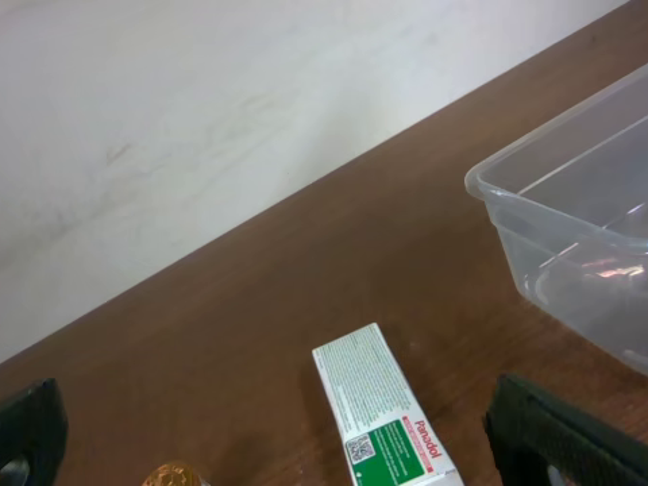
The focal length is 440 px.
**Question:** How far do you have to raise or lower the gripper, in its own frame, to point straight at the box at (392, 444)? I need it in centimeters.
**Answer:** down by 13 cm

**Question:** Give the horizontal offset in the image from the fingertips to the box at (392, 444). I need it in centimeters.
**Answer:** right by 6 cm

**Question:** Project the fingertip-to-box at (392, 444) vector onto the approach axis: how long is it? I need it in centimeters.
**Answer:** approximately 9 cm

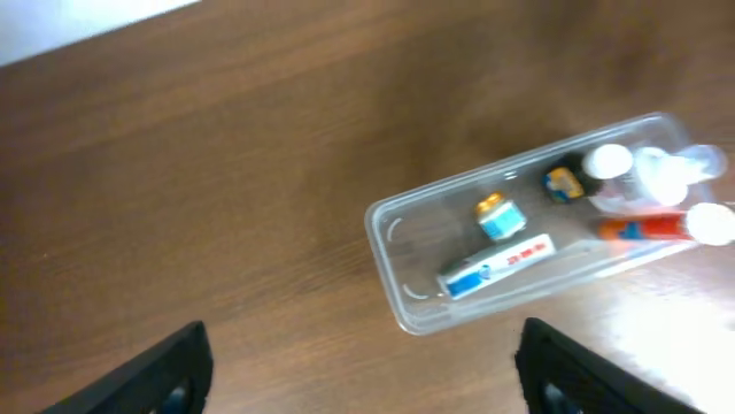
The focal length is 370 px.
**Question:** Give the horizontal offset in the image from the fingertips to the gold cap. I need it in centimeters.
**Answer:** right by 13 cm

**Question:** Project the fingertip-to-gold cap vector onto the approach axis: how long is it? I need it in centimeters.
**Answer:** approximately 31 cm

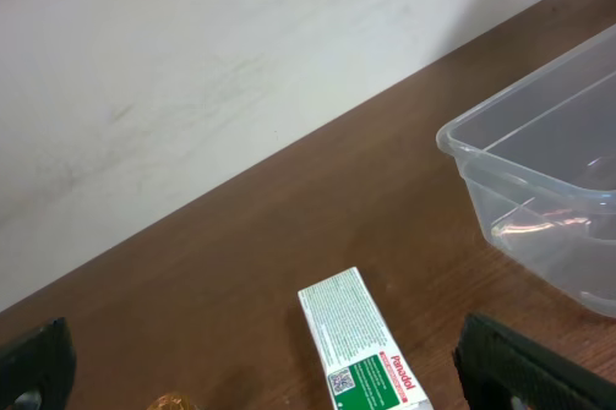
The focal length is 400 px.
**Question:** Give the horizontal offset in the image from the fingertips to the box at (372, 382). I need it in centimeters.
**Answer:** right by 6 cm

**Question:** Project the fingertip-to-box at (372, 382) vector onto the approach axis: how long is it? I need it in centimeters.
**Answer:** approximately 9 cm

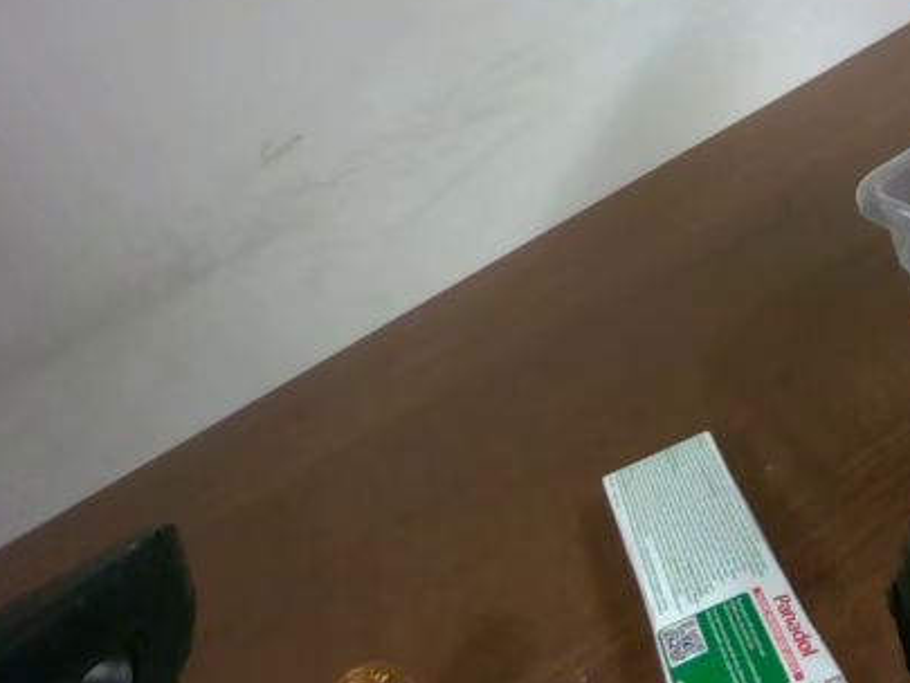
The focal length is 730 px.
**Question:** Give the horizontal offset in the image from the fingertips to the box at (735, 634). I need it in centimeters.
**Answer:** right by 6 cm

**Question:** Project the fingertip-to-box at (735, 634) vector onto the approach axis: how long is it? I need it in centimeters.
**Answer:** approximately 9 cm

